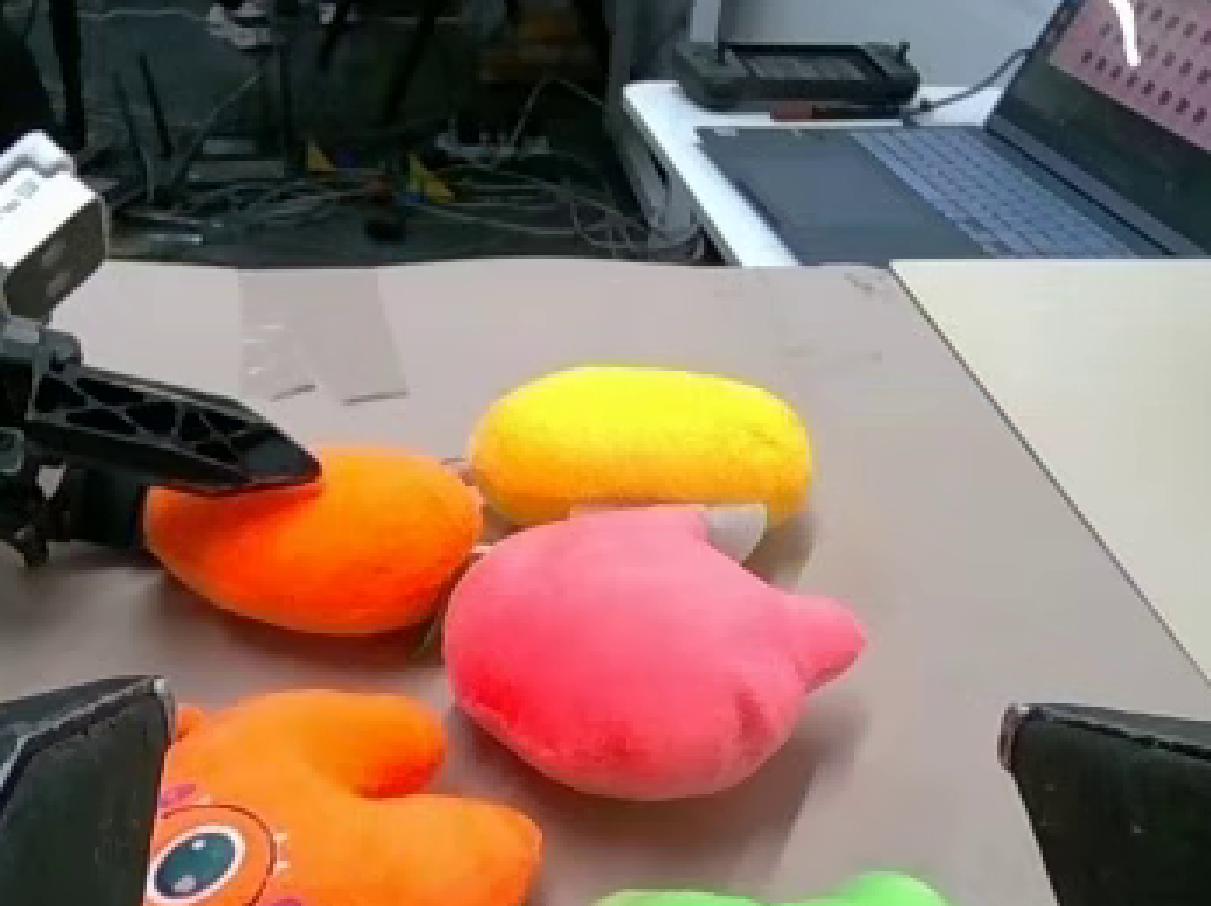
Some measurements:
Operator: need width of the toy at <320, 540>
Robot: 42 millimetres
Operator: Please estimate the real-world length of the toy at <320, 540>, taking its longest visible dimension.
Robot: 95 millimetres
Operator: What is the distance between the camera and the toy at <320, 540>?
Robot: 369 millimetres
